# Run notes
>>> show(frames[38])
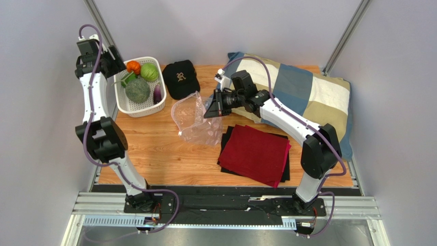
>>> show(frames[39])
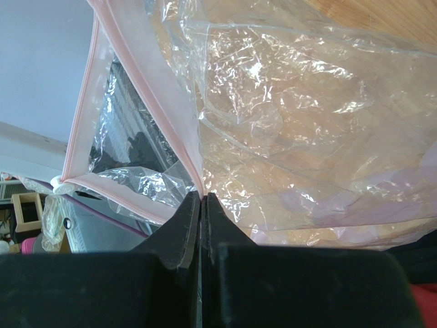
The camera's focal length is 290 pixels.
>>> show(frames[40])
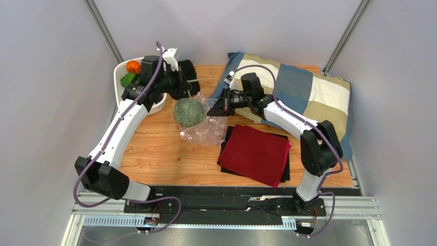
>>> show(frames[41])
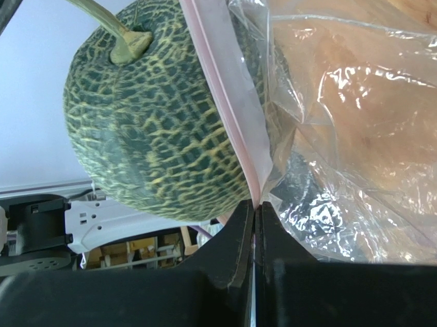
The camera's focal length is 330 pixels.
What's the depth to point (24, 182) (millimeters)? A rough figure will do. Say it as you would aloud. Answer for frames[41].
Eight hundred thirty millimetres
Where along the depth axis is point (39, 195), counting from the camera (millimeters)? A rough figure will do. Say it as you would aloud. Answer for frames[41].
Four hundred eighty-nine millimetres
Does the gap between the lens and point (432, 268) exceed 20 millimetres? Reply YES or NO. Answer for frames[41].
YES
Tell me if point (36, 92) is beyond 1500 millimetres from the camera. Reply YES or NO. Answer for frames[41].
NO
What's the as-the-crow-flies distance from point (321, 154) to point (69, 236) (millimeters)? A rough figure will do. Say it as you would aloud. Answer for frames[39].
Eight hundred ninety-seven millimetres
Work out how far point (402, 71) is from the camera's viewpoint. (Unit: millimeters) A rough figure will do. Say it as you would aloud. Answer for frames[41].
Two hundred sixty-nine millimetres
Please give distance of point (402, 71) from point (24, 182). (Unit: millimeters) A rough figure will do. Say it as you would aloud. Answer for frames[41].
Eight hundred thirty-seven millimetres
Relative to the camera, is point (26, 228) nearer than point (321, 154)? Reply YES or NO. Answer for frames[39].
NO
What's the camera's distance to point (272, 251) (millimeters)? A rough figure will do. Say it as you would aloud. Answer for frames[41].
Eighty-five millimetres
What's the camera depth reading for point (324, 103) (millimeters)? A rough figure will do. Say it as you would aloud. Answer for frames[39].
Two hundred eighty-one millimetres
